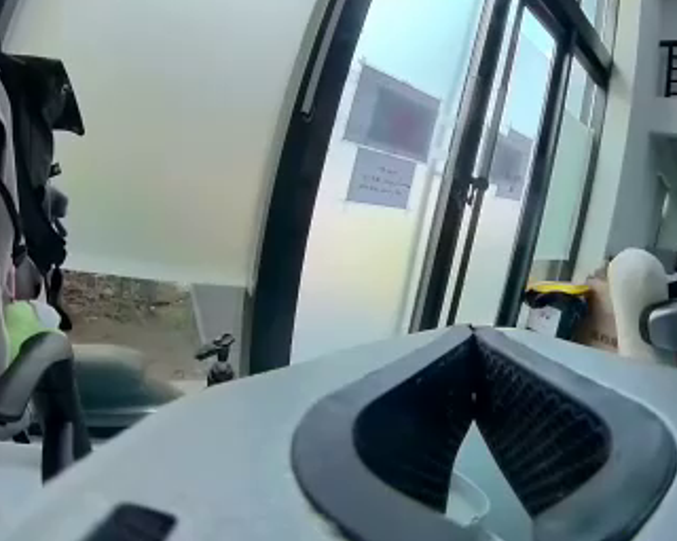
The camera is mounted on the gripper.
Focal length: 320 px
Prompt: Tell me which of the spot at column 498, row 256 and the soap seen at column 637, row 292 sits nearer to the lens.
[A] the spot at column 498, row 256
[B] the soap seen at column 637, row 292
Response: B

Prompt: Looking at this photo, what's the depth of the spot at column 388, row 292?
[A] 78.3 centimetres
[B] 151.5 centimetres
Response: B

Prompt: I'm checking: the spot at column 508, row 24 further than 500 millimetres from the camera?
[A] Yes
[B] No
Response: A

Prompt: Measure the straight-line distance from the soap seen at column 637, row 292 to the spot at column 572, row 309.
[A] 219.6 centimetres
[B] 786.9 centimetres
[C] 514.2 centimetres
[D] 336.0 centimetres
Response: A

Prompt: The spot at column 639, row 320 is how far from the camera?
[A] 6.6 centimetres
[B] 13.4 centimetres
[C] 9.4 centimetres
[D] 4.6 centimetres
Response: B

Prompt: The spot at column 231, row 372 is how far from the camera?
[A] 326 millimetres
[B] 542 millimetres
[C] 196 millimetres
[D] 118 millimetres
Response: A

